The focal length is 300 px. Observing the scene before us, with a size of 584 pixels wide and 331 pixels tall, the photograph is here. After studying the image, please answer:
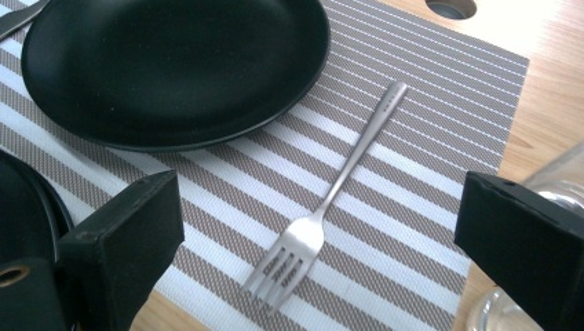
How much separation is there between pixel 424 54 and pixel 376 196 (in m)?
0.143

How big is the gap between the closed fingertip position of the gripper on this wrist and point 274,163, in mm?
88

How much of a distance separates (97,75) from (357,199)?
0.202 meters

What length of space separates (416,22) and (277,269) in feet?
0.817

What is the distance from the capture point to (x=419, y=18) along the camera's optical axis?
0.906 feet

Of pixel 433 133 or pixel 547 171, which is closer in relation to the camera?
pixel 547 171

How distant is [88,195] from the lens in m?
0.182

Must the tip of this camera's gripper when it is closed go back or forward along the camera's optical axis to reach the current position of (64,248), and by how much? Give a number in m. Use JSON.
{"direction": "back", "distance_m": 0.057}

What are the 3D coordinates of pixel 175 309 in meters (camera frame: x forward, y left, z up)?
(0.155, 0.060, -0.075)

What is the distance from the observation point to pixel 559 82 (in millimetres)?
246

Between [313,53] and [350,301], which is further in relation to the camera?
[313,53]

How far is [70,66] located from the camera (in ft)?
0.688

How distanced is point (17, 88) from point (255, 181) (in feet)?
0.626

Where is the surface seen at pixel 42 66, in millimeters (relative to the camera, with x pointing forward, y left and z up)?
(198, 166, 65)

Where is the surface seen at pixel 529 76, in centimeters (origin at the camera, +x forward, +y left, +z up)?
(24.7, -19.8, 7.3)

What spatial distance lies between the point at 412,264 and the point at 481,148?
0.336 ft

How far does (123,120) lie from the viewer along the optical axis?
0.635 ft

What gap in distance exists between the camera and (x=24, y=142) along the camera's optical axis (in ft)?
0.646

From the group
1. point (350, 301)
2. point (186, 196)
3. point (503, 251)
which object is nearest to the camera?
point (503, 251)

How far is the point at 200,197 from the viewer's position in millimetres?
184

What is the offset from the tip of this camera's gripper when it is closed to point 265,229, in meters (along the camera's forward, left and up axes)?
(0.064, 0.024, -0.032)

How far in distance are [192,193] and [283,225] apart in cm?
6.0

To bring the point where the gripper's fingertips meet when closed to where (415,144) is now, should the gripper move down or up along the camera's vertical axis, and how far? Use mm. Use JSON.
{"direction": "up", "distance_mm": 21}

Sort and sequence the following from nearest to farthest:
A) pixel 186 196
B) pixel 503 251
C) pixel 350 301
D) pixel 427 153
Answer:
pixel 503 251 → pixel 350 301 → pixel 186 196 → pixel 427 153

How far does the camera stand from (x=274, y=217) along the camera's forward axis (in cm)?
18.0

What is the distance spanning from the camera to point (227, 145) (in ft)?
0.665

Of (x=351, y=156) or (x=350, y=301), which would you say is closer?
(x=350, y=301)
